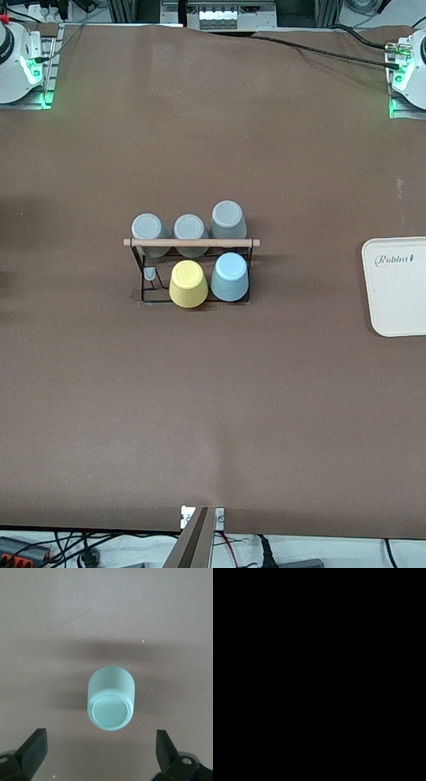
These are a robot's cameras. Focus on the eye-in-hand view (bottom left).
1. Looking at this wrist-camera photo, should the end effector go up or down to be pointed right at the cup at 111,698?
up
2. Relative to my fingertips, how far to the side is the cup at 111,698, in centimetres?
right: 0.6 centimetres
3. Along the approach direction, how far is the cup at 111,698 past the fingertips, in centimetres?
5.6 centimetres
